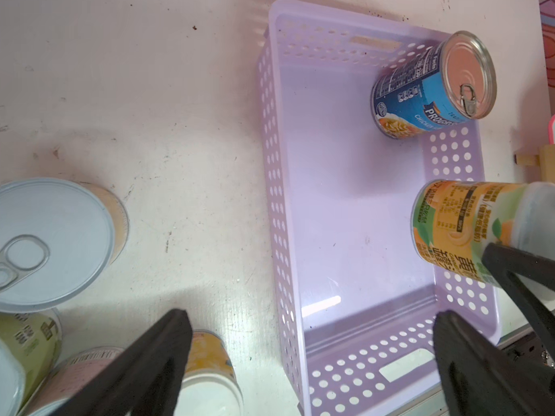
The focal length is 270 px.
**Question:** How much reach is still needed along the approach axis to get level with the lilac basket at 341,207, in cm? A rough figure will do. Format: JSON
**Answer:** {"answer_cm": 21}

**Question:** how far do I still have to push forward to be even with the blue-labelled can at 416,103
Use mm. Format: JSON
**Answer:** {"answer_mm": 231}

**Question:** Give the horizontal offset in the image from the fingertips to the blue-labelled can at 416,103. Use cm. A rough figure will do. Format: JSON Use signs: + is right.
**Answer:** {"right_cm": 12}

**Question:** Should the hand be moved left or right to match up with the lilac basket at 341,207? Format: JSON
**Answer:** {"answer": "right"}

